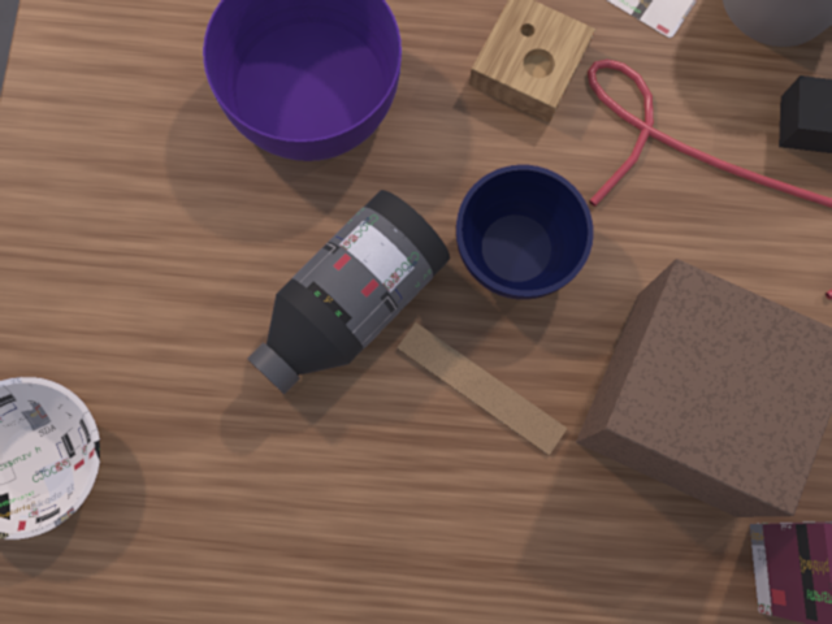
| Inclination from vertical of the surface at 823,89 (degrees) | 90 deg |
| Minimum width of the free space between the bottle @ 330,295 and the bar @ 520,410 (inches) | 0.6 inches |
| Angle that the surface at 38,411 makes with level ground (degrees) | 45 deg |
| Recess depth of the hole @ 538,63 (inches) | 0.3 inches |
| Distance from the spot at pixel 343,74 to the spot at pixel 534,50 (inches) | 4.9 inches |
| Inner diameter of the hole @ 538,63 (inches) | 0.8 inches |
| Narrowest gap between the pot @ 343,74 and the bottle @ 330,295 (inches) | 1.4 inches |
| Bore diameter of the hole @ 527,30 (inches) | 0.4 inches |
